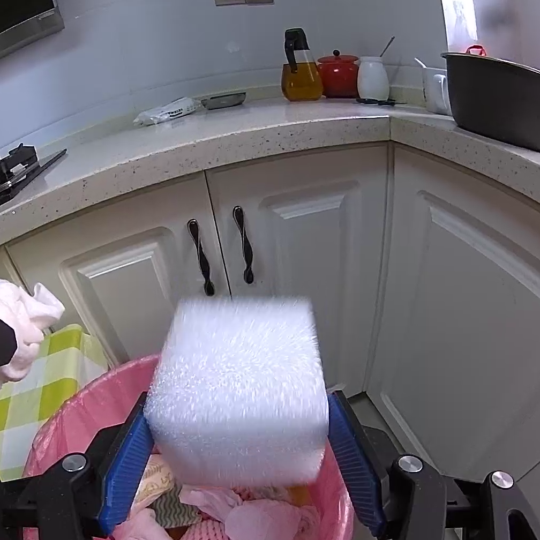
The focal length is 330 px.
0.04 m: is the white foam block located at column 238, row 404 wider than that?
Yes

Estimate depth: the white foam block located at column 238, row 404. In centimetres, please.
10.3 cm

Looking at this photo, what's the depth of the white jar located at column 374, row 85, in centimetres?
54.4 cm

